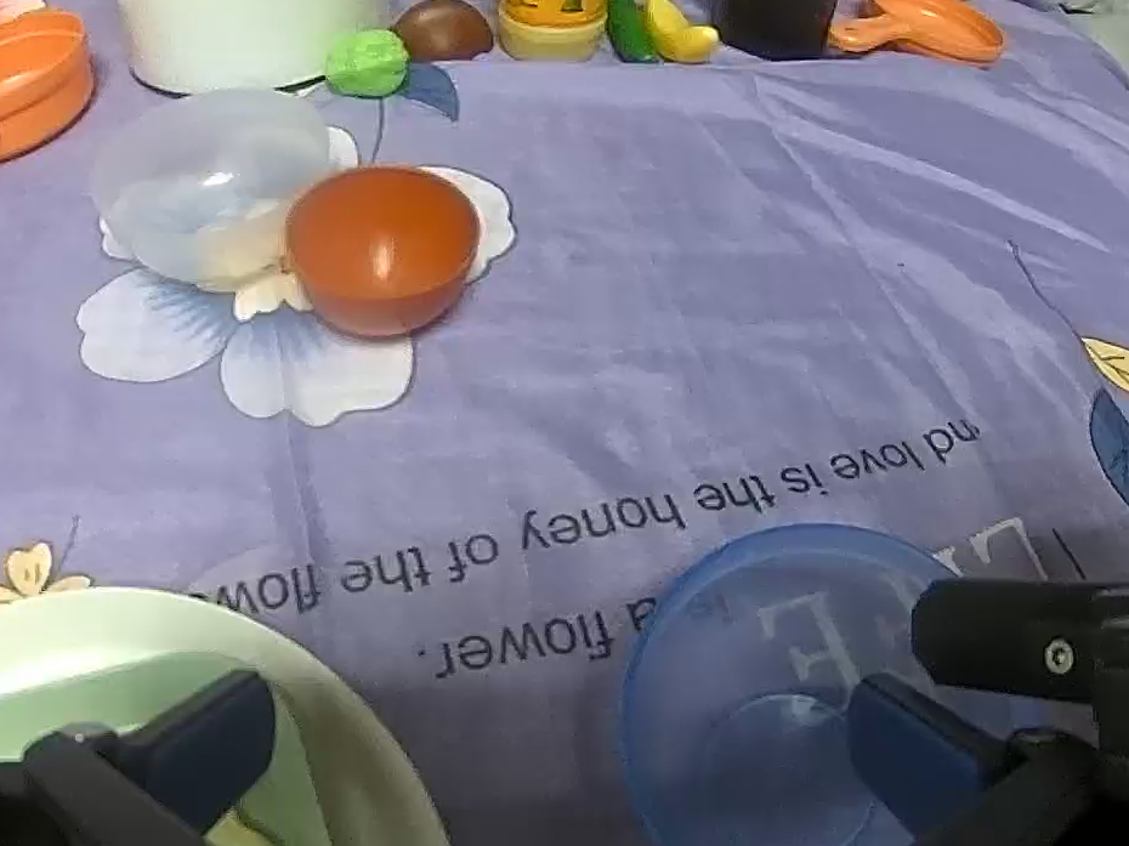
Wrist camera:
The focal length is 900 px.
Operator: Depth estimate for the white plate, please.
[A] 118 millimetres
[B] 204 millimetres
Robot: B
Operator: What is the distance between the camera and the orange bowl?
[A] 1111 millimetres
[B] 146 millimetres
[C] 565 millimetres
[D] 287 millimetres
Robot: D
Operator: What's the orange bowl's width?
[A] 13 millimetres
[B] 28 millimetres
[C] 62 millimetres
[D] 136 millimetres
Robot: C
